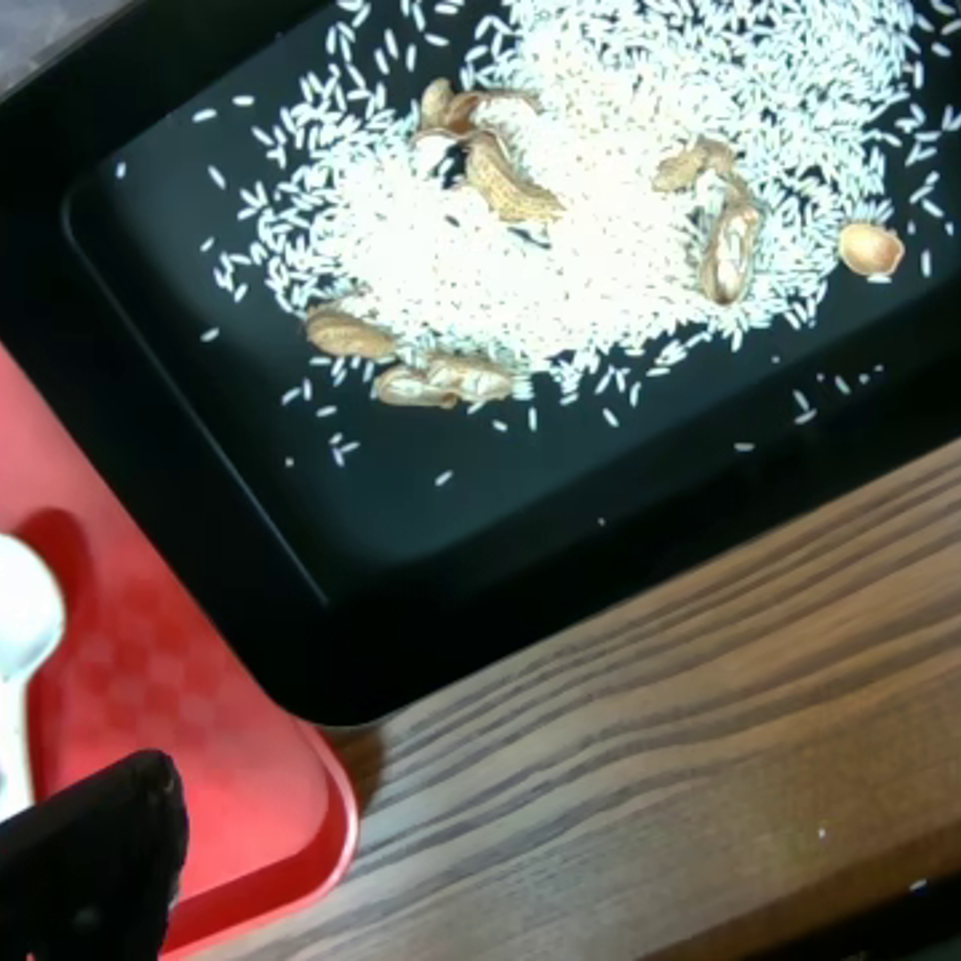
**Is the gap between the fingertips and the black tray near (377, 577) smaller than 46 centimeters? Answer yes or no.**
Yes.

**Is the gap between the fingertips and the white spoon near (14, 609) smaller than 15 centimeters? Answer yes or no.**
No.

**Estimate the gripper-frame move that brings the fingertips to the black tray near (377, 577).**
7.3 centimeters left; 7.5 centimeters down; 17.1 centimeters forward.

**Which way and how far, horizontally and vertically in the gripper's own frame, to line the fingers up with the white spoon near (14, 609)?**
19.2 centimeters left; 8.5 centimeters down.

